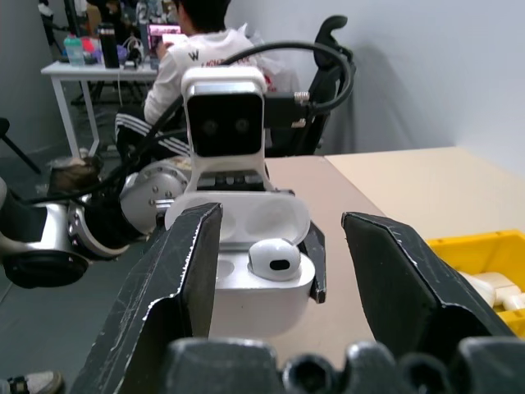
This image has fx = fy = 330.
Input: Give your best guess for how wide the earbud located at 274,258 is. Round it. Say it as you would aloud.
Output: two centimetres
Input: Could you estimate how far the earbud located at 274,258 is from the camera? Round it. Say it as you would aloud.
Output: twelve centimetres
